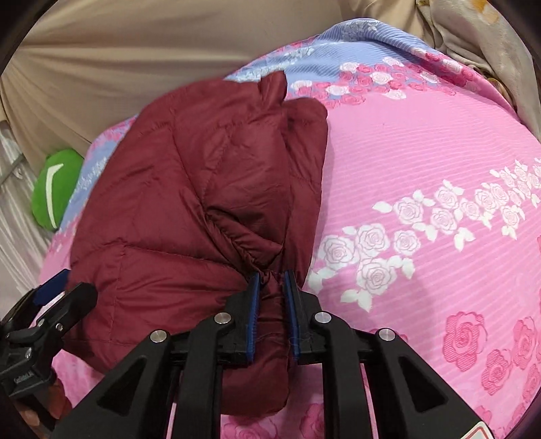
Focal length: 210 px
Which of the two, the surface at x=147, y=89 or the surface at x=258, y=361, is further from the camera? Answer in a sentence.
Of the surface at x=147, y=89 and the surface at x=258, y=361, the more distant from the viewpoint is the surface at x=147, y=89.
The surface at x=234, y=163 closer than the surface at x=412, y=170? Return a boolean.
true
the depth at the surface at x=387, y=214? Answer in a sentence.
Looking through the camera, the surface at x=387, y=214 is about 5.5 inches away.
